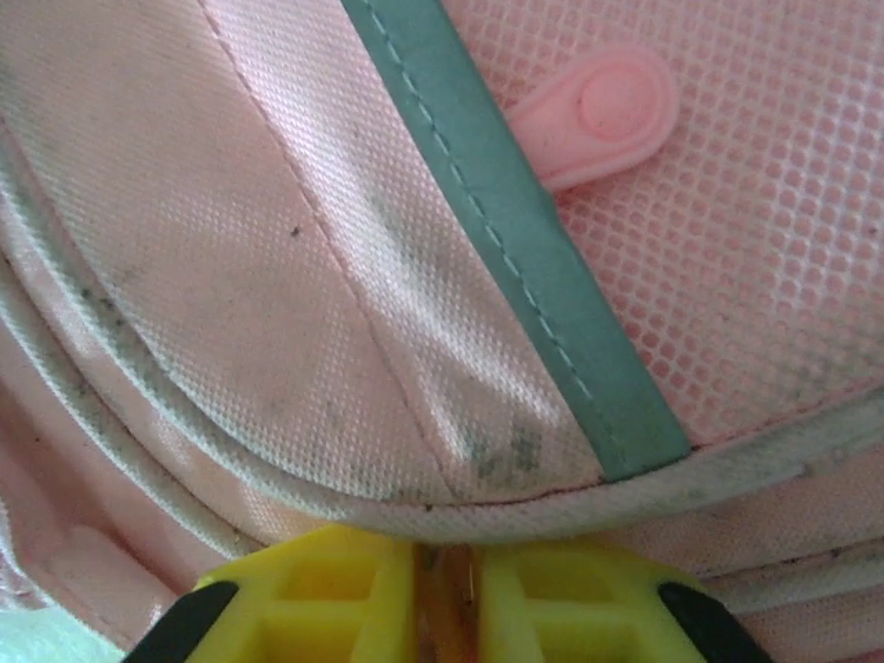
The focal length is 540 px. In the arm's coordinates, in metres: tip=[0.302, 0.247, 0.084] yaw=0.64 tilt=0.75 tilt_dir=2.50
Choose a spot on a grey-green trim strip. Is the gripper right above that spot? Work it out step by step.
Grey-green trim strip: pixel (525, 256)
Spot straight below the gripper: (447, 525)
Offset right in the image: about 0.019 m
Offset up in the image: about 0.034 m
Image right, in the arm's axes = (cos(yaw), sin(yaw)) = (cos(0.64), sin(0.64)) = (0.802, 0.597)
Image up, in the arm's axes = (-sin(yaw), cos(yaw)) = (-0.597, 0.802)
Move = offset right * image right + offset up * image up = 0.019 * (0.802, 0.597) + 0.034 * (-0.597, 0.802) = (-0.005, 0.039) m
Goal = tip + move = (0.302, 0.247) + (-0.005, 0.039) = (0.297, 0.286) m
Length of the move = sqrt((-0.005)^2 + 0.039^2) = 0.039 m
Lined up (within 0.02 m)? 0.039 >= 0.02, so no
